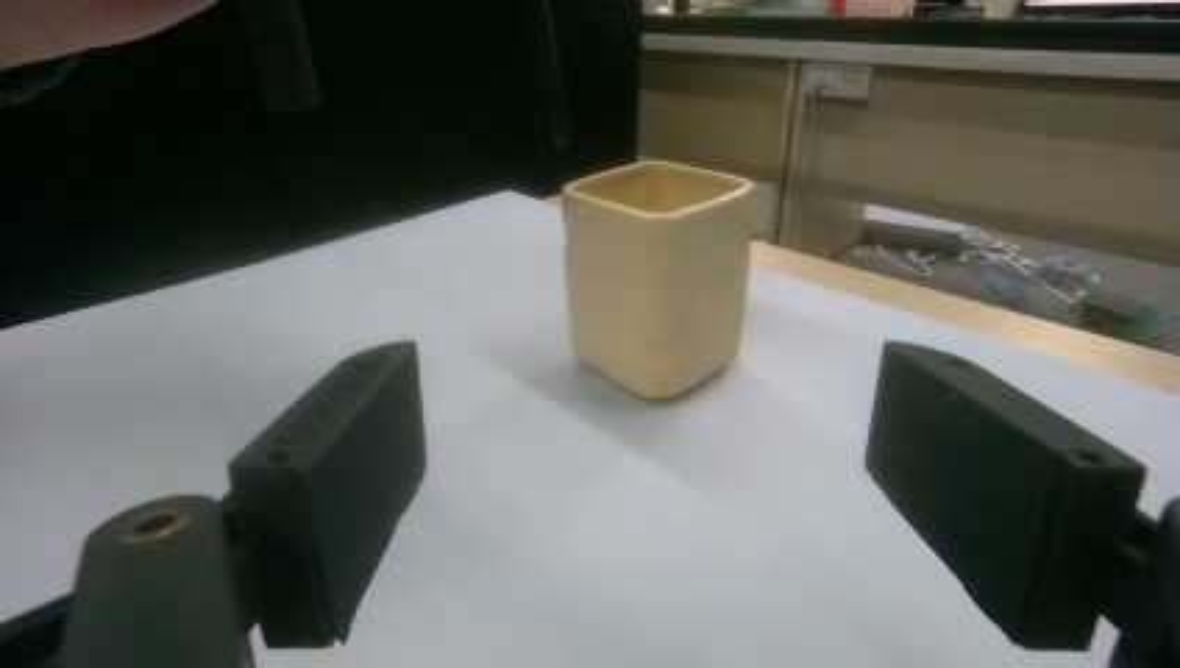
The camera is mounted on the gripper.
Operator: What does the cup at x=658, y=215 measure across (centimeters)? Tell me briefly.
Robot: It measures about 9.9 centimeters.
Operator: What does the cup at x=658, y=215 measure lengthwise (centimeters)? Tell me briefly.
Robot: It comes to about 14.0 centimeters.
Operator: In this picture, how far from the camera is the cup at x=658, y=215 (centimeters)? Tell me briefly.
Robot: It's about 28.1 centimeters away.
